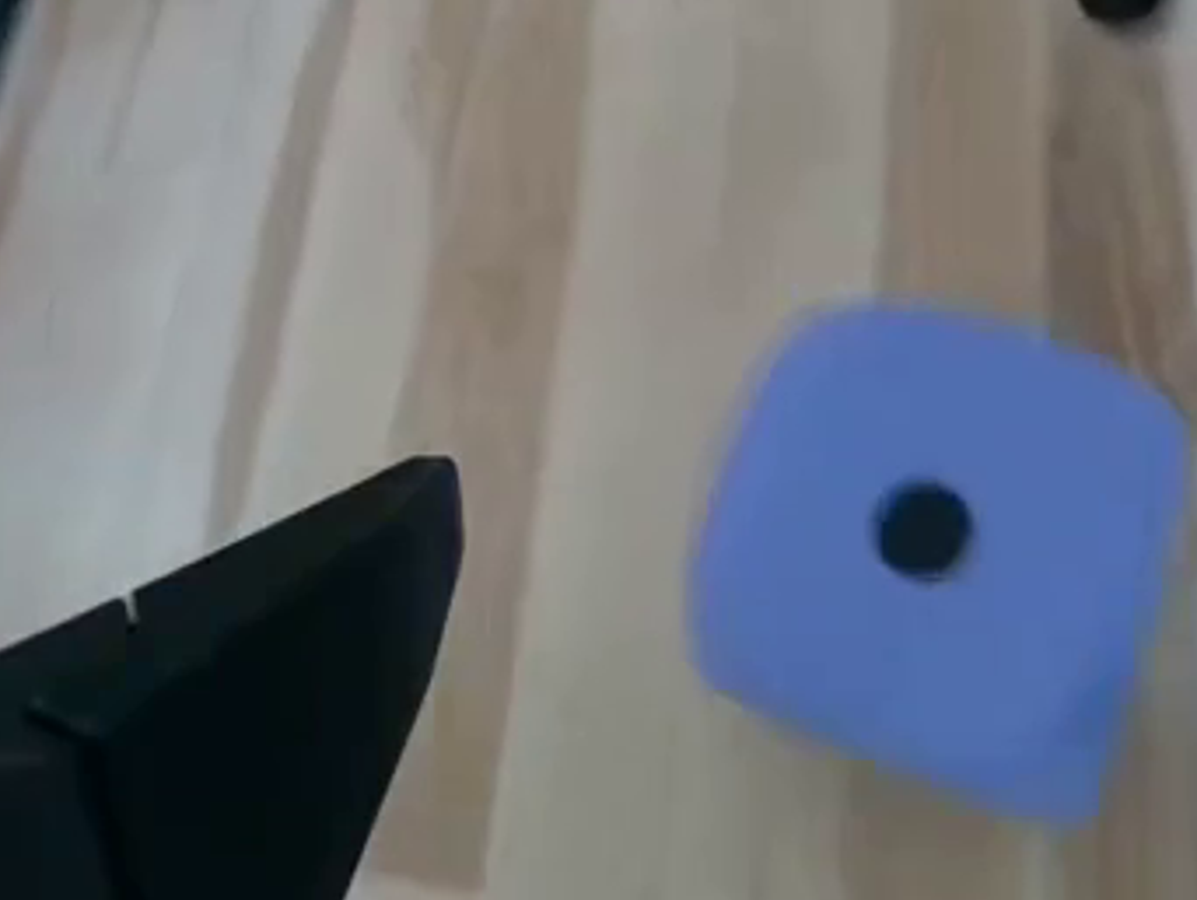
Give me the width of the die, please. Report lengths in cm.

7.7

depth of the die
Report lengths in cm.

19.1

